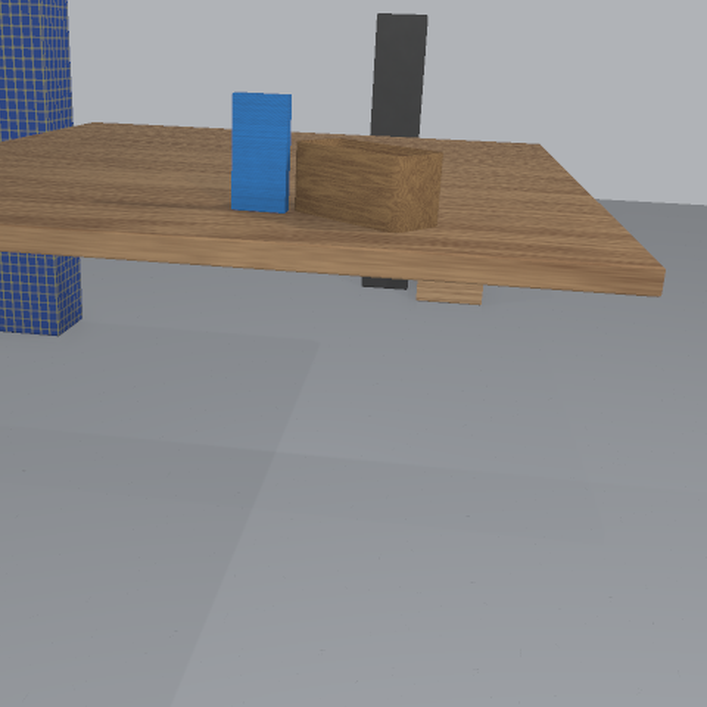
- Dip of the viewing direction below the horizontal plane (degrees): 19 deg
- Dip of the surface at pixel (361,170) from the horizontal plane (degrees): 90 deg
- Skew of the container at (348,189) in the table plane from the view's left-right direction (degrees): 44 deg
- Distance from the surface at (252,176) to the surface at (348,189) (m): 0.123 meters
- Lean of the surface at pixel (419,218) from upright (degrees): 0 deg
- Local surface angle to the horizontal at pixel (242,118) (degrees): 90 deg
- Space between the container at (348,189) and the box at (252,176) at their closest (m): 0.008 meters
